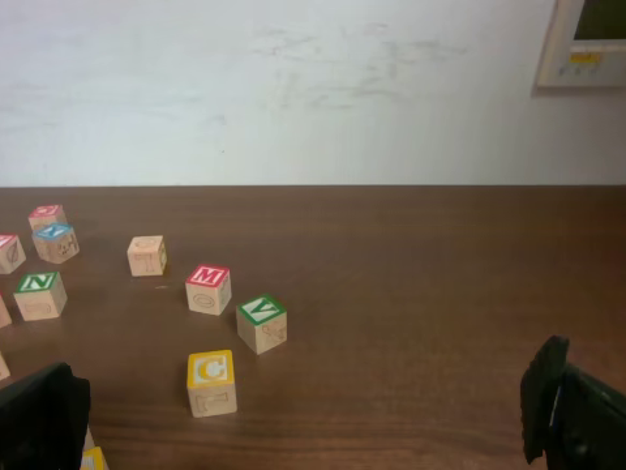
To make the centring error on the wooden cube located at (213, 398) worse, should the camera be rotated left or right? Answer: right
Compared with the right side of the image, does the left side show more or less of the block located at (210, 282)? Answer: more
